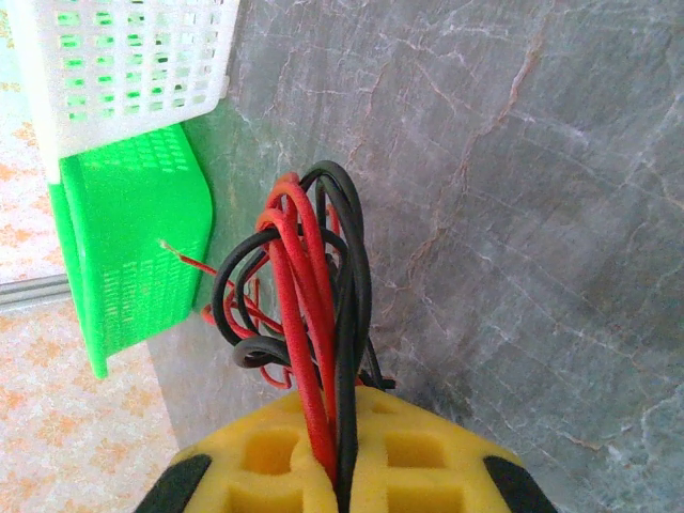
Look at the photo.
When you look at this photo, can you tell me which of the two, the white basket at pixel (x=128, y=64) or the green basket at pixel (x=128, y=257), is positioned farther away from the camera that took it?
green basket
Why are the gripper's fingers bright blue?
They aren't blue; the gripper's fingers are yellow with some black parts.
What's the camera depth reading for point (x=36, y=277)? (in centimetres) A rough figure will do.
78
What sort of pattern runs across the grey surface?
It has a marble-like pattern with pale and brownish veins.
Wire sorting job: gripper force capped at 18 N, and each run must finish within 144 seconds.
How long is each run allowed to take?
144 seconds
Work out how far point (x=110, y=22) is from the camera's viewpoint. (in centimetres) A rough figure will do.
18
Which has the lower depth value, point (x=201, y=327) or point (x=519, y=133)?
point (x=519, y=133)
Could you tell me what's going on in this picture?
A yellow gripper with black parts is at the edge of the view, with a tangled bundle of red and black wires in front of it. Behind the wires is a grey surface, with a white basket and a green basket off to one side. Beyond the baskets there is a pale area with an orange floral pattern.
